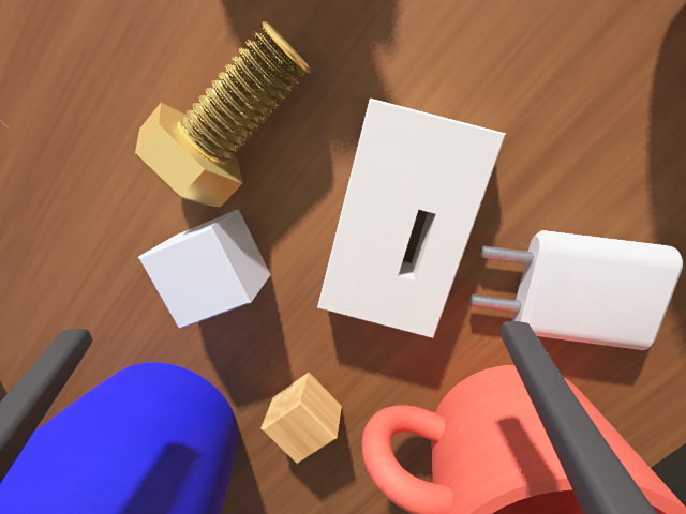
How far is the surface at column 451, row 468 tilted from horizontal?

About 85 deg

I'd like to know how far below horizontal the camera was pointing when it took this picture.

About 71 deg

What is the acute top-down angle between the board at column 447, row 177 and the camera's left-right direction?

About 76 deg

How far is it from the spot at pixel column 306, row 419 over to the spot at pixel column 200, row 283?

About 7 cm

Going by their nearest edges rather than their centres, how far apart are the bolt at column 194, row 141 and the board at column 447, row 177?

About 2 cm

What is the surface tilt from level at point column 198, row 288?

About 0 deg

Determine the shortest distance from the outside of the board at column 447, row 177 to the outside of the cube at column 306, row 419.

About 4 cm

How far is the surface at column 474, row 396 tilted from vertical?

About 5 deg

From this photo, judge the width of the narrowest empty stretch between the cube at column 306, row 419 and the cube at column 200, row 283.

About 5 cm

